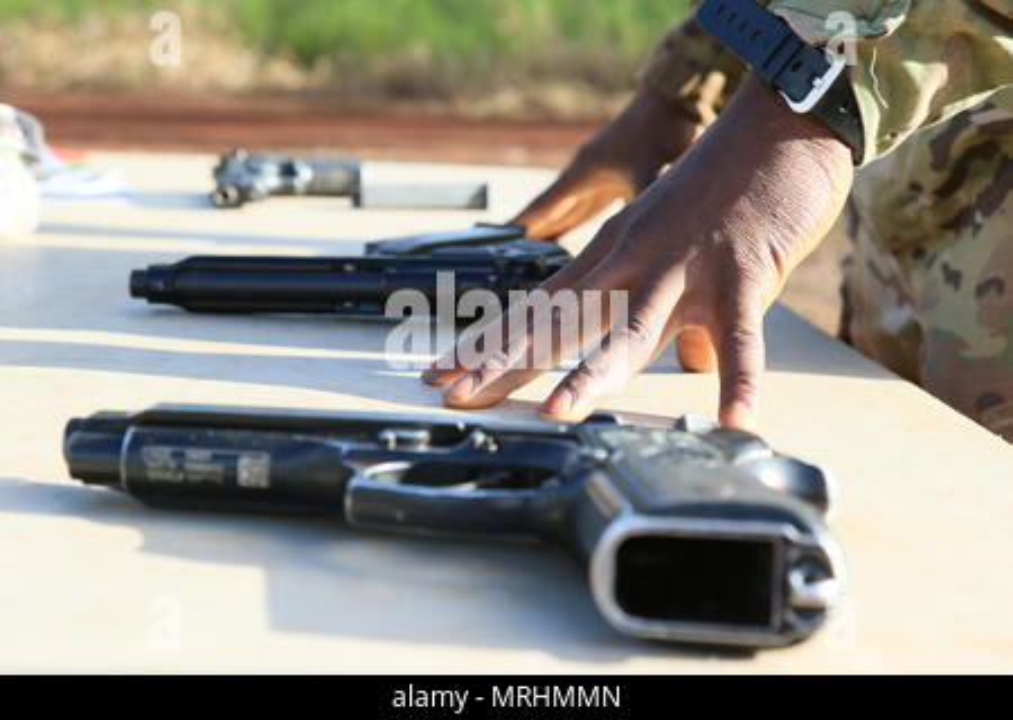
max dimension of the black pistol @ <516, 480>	21.0 cm
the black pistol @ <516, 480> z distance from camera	64.6 cm
